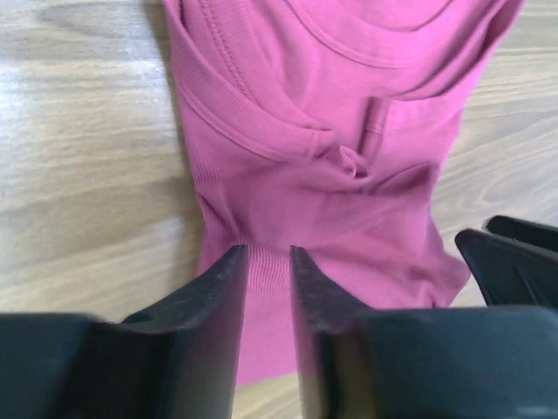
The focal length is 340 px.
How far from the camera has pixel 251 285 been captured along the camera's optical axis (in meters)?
0.17

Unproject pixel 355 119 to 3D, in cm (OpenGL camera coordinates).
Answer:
(4.4, 5.7, -20.5)

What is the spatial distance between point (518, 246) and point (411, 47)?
0.13 m

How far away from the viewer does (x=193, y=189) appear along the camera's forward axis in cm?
17.2

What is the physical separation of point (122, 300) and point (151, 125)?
89mm

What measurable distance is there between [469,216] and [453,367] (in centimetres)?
33.6

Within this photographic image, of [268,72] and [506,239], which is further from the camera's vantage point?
[506,239]

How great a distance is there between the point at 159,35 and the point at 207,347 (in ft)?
0.42

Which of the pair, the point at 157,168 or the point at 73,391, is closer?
the point at 73,391

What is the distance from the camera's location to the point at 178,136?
160mm

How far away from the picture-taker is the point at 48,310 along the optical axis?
0.16 m

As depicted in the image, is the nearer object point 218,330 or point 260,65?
point 218,330

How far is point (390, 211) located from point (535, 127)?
0.23 meters

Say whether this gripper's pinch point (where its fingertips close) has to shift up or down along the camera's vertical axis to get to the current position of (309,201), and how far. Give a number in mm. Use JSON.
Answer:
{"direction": "up", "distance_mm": 24}

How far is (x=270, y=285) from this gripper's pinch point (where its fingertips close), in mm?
37

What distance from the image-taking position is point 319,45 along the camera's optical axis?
180 mm

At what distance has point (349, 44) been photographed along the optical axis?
18.8cm

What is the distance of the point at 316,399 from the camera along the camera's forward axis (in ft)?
0.23

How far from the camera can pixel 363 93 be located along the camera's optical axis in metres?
0.20

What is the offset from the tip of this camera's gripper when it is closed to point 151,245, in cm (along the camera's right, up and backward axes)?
(-5.9, 0.1, -2.1)

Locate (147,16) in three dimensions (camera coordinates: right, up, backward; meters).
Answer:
(-0.054, 0.080, -0.137)

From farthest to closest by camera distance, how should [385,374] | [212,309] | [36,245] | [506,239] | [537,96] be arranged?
[537,96]
[506,239]
[36,245]
[212,309]
[385,374]

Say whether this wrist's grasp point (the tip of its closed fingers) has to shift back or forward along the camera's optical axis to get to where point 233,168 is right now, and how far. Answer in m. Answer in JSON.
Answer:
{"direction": "forward", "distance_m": 0.023}

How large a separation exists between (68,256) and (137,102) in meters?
0.07

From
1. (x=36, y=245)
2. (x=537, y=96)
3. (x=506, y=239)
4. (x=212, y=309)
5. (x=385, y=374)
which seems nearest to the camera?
(x=385, y=374)

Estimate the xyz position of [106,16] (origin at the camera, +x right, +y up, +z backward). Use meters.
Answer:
(-0.067, 0.076, -0.130)

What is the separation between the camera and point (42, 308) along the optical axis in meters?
0.15
